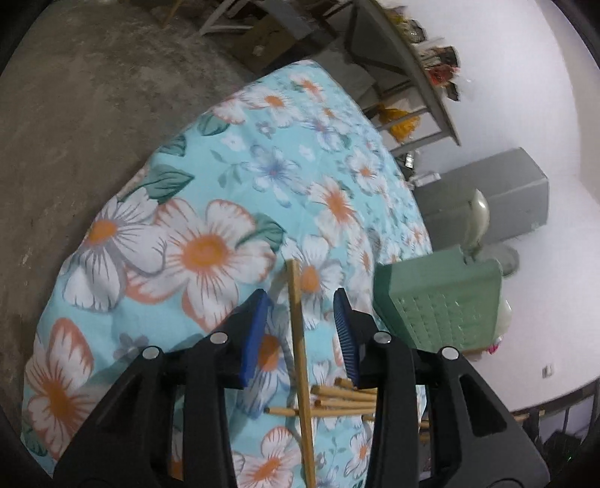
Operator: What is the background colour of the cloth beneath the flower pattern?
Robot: The background of the cloth is light blue.
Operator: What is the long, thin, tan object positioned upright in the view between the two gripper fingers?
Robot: It is a thin stick that resembles a wooden chopstick.
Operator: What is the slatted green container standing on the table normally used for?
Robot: It is normally used for holding or carrying small items.
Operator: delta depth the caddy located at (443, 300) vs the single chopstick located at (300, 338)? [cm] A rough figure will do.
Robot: about 8 centimeters
